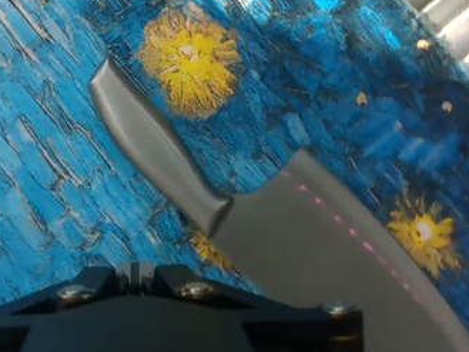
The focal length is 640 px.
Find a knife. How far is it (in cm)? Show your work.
Location: (301, 238)
Endpoints: (236, 270), (326, 171)
Apparent size = √((326 − 236)² + (270 − 171)²) = 134 px
Physical size ≈ 8.2 cm
Depth = focal length × physical size / apparent size = 640 × 8.2 / 134 = 39.2 cm
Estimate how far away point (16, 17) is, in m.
0.390
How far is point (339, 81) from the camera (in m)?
0.395
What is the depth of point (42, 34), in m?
0.391
